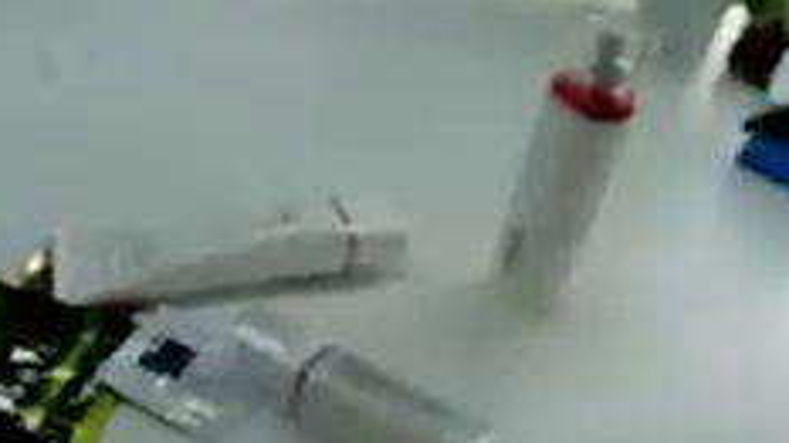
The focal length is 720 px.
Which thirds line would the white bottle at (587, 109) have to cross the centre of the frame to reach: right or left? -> left
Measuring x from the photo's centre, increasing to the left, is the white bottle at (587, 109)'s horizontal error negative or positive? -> negative
